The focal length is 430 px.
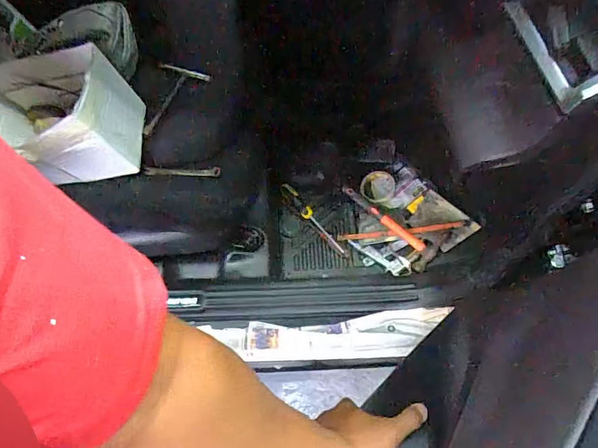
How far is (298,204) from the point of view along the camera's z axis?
108.9cm

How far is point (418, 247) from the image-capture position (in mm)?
1033

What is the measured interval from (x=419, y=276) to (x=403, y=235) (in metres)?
0.126

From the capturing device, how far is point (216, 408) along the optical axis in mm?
289

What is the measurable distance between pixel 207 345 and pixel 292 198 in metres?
0.814

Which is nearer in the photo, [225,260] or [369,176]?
[225,260]

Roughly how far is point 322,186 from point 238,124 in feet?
0.959

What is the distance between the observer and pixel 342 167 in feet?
3.687

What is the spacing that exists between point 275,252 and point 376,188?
0.313 m

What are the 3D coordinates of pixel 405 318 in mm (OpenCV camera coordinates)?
(230, 203, 937)

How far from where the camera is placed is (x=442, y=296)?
0.898 metres

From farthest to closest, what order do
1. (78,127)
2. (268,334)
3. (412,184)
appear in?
1. (412,184)
2. (268,334)
3. (78,127)

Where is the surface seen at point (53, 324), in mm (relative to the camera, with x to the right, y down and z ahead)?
(-108, 44, 188)

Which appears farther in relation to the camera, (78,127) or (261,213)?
(261,213)

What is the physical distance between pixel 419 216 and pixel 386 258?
0.429ft

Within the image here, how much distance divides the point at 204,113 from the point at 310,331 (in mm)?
513

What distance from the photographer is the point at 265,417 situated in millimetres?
326

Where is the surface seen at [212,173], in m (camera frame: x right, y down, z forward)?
(-0.156, -0.092, 0.779)

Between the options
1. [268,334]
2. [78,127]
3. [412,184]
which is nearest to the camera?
[78,127]

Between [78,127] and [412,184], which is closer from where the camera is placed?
[78,127]

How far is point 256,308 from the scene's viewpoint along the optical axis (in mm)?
942

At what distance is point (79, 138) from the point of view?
655 mm

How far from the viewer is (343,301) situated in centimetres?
94.3
